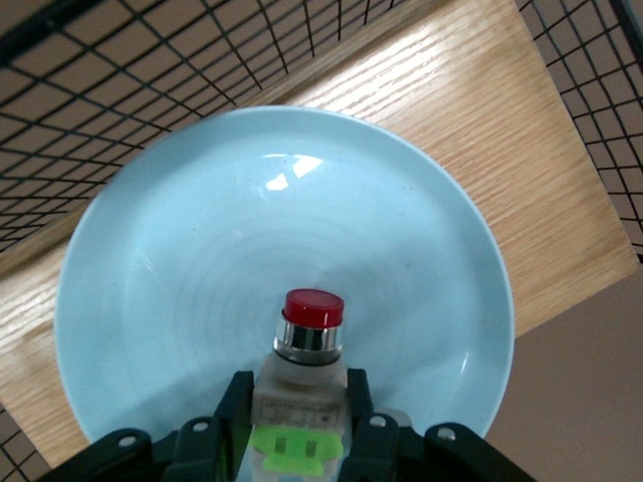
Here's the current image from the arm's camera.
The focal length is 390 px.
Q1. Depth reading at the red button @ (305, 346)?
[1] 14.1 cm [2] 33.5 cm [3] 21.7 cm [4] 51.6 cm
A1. [1]

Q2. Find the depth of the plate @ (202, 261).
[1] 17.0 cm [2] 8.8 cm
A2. [1]

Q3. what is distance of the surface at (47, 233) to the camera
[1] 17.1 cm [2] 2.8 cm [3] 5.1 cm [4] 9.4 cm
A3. [1]

